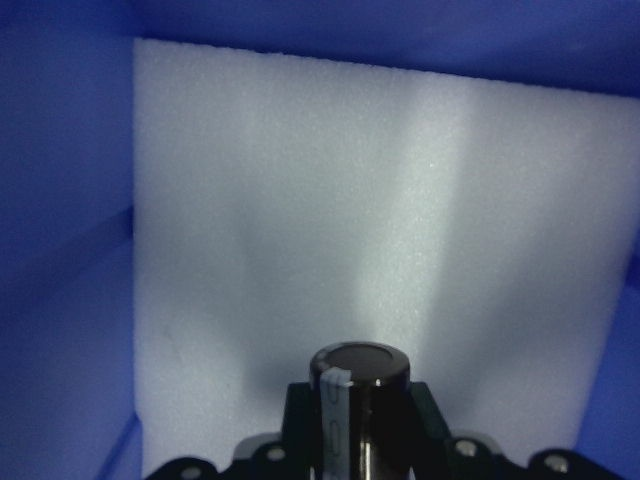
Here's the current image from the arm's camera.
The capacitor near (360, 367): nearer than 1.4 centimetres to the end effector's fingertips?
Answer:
no
